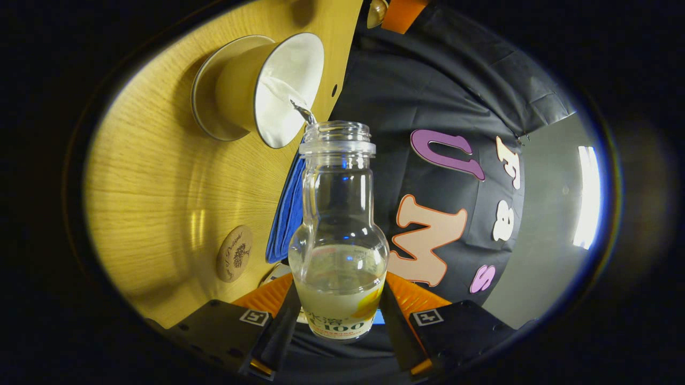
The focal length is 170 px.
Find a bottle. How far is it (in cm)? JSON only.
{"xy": [339, 244], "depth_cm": 8.0}
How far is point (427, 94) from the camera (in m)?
0.560
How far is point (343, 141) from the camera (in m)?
0.074
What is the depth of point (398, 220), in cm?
55.0
